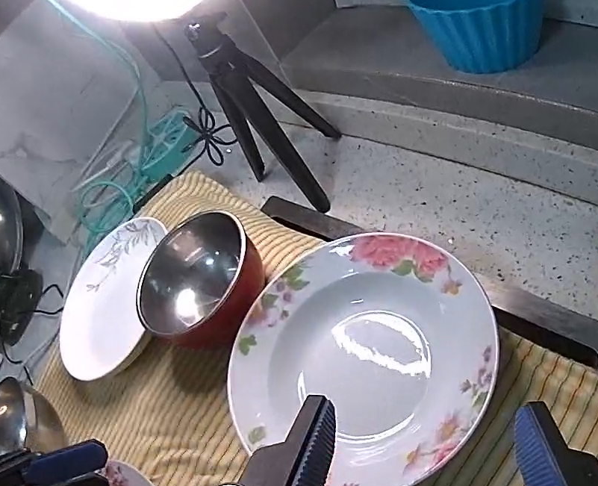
Query: How much distance lies between point 275,390 and point 570,455, point to point? I need it in millimetres.
Result: 241 mm or so.
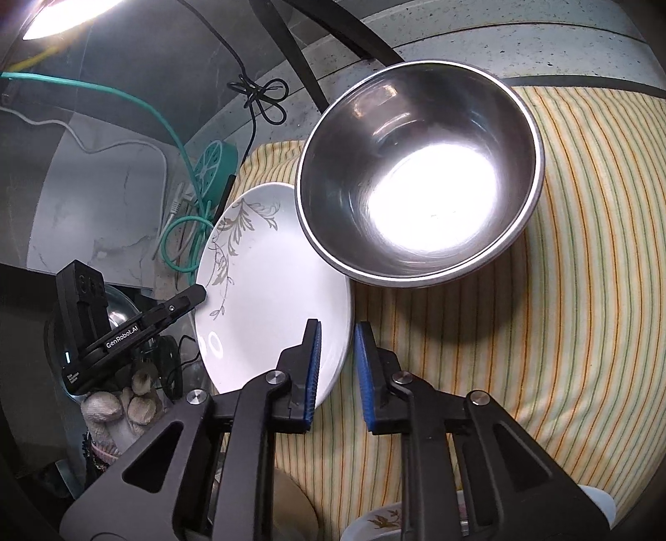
Query: How much distance lies between point 422,206 and point 259,402, point to point? I need it in millimetres.
Result: 108 mm or so.
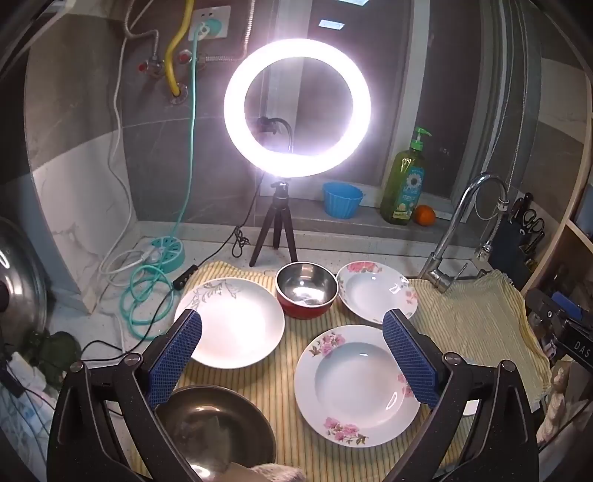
Query: How much distance lies between point 400,278 and point 207,138, point to point? I need it in millimetres.
Result: 534 mm or so.
